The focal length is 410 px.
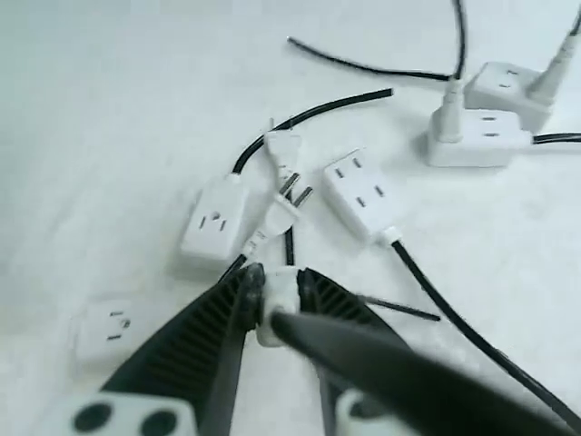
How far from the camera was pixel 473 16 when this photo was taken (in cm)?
30.9

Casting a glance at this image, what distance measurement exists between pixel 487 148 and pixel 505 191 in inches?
1.07

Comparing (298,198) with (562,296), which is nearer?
(562,296)

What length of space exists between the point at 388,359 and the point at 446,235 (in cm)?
16.3

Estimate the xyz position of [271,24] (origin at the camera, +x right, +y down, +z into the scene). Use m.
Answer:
(-0.011, -0.153, 0.337)

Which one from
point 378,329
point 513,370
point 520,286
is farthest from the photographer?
point 520,286

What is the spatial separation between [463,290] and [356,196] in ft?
0.241

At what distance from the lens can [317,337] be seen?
3.75 inches

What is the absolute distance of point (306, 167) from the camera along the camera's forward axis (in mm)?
265

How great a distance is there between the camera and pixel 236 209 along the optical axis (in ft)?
0.769

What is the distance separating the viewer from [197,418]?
74 mm

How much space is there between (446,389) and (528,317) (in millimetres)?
160

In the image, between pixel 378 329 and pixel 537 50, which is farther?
pixel 537 50

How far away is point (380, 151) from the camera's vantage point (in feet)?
0.862

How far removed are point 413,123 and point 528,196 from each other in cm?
8.1

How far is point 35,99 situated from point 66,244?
150mm

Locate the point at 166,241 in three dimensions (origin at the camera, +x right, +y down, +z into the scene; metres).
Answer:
(-0.073, 0.018, 0.253)

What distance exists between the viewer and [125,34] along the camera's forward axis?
0.360 m

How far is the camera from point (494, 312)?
0.207 meters

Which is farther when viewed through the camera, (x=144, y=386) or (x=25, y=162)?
(x=25, y=162)

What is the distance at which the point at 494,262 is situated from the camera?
0.219 meters

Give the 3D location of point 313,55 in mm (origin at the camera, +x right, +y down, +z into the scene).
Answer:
(21, -118, 312)

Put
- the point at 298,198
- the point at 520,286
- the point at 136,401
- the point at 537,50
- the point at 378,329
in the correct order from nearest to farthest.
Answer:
1. the point at 136,401
2. the point at 378,329
3. the point at 520,286
4. the point at 298,198
5. the point at 537,50
